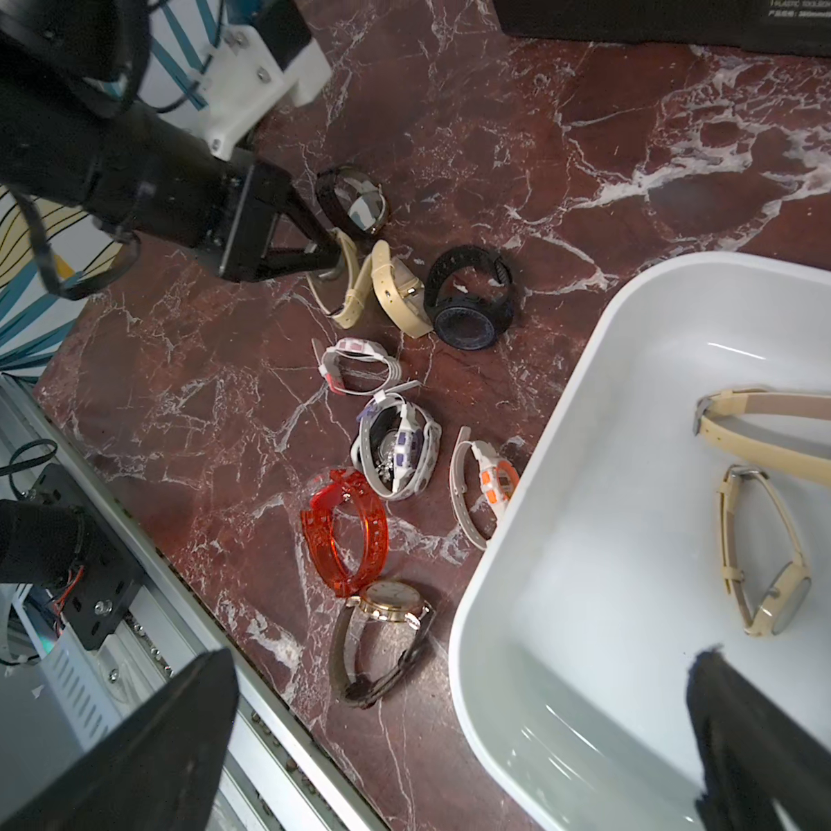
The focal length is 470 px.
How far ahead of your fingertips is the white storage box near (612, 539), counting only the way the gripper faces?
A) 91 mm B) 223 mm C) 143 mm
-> C
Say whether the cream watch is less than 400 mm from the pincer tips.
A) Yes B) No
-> A
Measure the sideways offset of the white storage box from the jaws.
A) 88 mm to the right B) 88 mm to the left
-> A
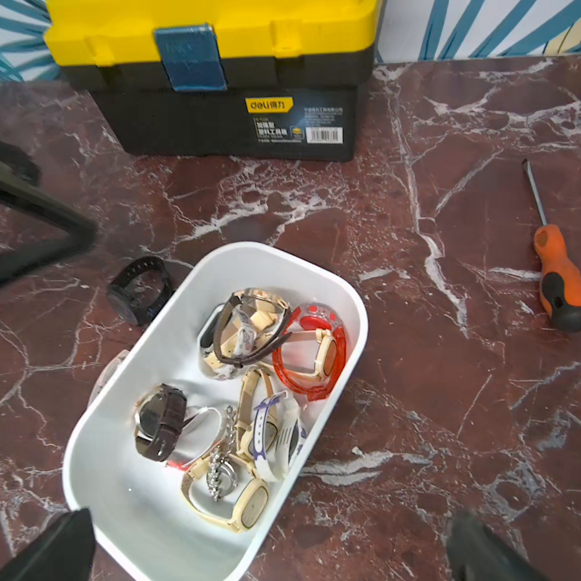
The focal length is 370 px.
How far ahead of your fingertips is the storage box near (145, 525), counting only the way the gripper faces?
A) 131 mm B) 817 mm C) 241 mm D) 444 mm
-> A
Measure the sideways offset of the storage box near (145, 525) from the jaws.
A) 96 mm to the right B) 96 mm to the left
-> B
